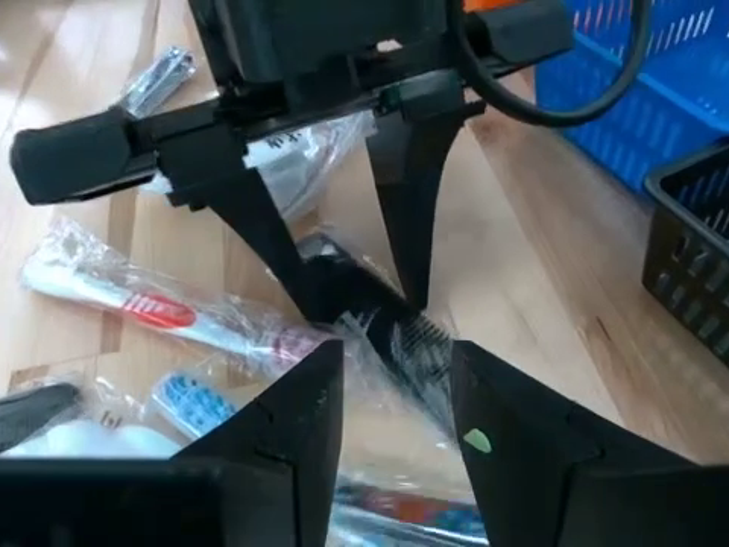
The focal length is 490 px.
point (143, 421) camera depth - 17.6 cm
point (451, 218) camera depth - 22.7 cm
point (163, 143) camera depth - 14.3 cm
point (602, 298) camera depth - 19.7 cm
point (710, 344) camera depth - 17.6 cm
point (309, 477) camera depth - 6.5 cm
